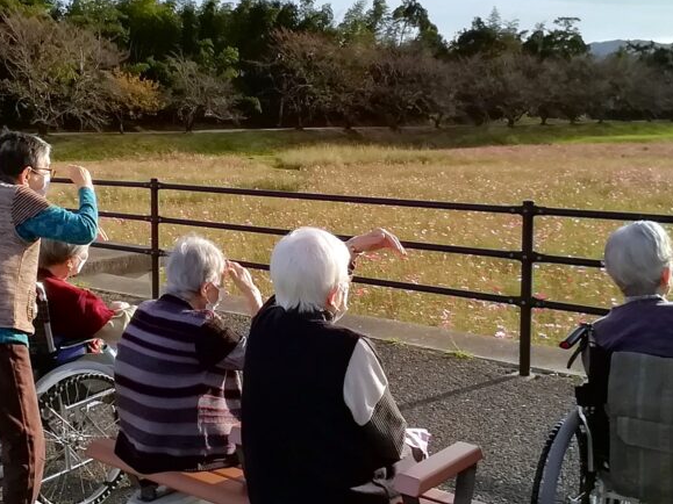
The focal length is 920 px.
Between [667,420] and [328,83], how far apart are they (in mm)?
60718

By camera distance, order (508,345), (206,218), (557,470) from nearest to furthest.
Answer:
(557,470), (508,345), (206,218)

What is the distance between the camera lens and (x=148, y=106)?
5479 cm

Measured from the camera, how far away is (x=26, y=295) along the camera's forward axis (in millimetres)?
3362

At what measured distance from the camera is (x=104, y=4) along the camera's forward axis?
6718 centimetres

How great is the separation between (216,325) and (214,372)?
0.58ft

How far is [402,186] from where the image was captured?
21.8 metres

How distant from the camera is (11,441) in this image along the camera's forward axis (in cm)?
337

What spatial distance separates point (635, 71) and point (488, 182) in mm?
58813

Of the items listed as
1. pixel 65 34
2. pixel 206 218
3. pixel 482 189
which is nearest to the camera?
pixel 206 218

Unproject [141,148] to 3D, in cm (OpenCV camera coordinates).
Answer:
(-959, -511, 4493)

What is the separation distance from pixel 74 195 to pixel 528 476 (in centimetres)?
1486

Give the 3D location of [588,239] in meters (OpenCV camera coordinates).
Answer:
(3.70, -0.18, 13.82)

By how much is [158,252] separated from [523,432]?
384cm

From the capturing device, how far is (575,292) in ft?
33.3

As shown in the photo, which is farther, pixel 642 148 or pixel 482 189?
pixel 642 148

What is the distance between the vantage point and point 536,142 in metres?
53.2

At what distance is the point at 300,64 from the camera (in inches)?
2429

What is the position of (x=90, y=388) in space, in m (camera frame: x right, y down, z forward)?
(-1.09, 0.61, 4.05)

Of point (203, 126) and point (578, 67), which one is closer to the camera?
point (203, 126)

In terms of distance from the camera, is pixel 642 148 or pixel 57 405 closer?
pixel 57 405

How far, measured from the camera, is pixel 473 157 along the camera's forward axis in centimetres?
3756

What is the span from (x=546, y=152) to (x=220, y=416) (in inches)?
1510
